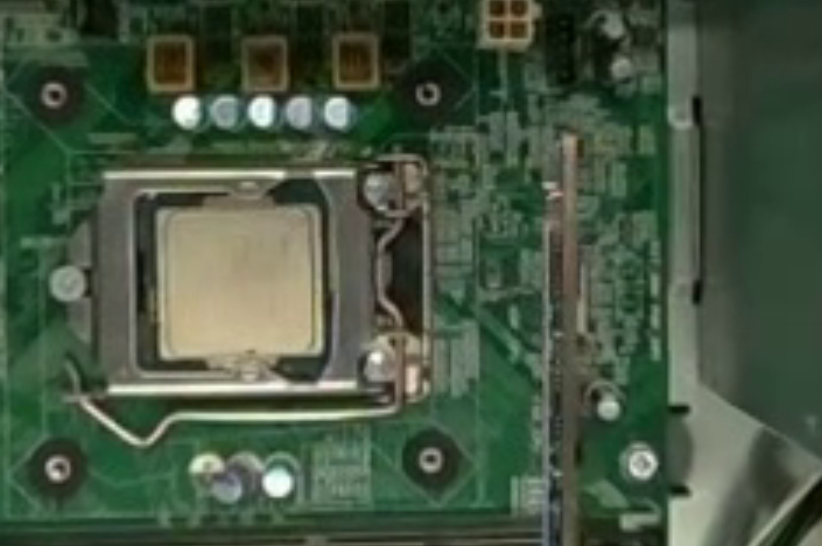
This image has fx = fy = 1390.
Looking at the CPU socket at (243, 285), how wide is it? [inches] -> ~1.8 inches
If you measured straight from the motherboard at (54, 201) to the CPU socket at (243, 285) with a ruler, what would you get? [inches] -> ~1.6 inches
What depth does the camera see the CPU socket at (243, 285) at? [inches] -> ~10.8 inches
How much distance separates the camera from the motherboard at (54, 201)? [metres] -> ~0.278 metres
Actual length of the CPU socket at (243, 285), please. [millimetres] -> ~67 millimetres
